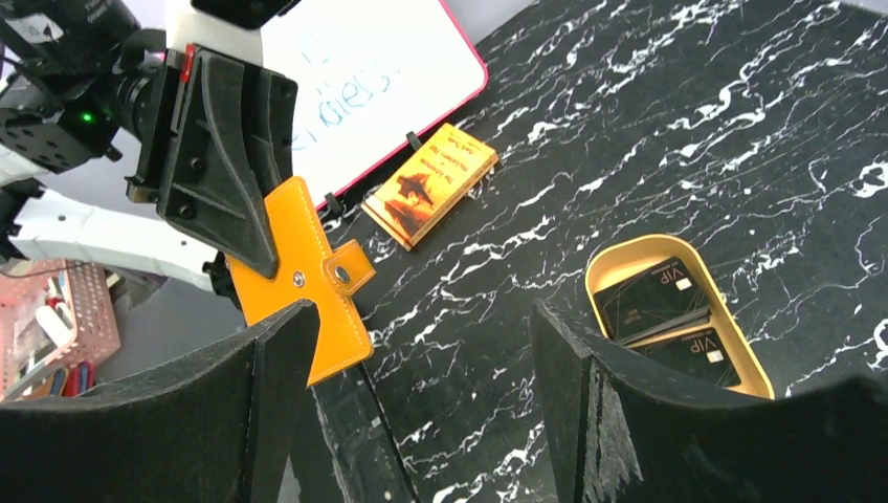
### Mirror this picture across its vertical midline: is the tan tray seen at (634, 256) now right or left of centre?
left

### If you covered the half of the photo that doesn't show the part of the tan tray seen at (634, 256), which half would stay visible, right or left?
right

### Is the black credit card seen at (658, 299) closer to the image's right edge than to its left edge?
yes

